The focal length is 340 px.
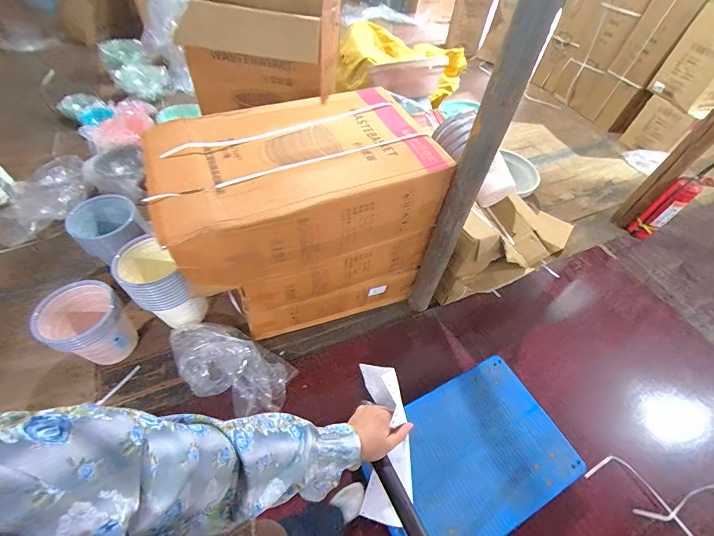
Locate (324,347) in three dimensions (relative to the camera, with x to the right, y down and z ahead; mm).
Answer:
(-151, 374, 1581)

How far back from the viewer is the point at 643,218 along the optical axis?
7.070 feet

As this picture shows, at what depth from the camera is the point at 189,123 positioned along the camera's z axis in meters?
1.154

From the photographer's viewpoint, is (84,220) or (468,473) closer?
(468,473)

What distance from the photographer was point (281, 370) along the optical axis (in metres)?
1.456

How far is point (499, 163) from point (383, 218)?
0.885 meters

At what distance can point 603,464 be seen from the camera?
138.8 cm

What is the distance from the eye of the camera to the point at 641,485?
1.315 meters

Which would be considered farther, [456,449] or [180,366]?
[180,366]

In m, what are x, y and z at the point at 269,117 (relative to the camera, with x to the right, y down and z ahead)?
(-0.320, -0.551, 1.229)

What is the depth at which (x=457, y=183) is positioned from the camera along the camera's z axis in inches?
44.05

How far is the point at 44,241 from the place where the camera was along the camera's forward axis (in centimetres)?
210.0

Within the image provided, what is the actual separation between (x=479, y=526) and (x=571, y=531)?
46.7 cm

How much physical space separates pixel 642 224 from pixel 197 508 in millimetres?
2759

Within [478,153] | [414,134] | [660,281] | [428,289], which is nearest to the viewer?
[478,153]

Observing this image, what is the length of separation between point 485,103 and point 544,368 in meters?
1.247

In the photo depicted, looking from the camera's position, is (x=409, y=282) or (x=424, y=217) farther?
(x=409, y=282)

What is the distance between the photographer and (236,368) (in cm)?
142.6

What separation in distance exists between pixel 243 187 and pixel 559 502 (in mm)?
1669

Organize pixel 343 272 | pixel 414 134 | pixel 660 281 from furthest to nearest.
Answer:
pixel 660 281
pixel 343 272
pixel 414 134

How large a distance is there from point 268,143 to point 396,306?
3.183 ft

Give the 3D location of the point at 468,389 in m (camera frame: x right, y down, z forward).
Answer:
(0.443, 0.483, 1.343)

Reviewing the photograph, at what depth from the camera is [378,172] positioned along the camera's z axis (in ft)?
3.432
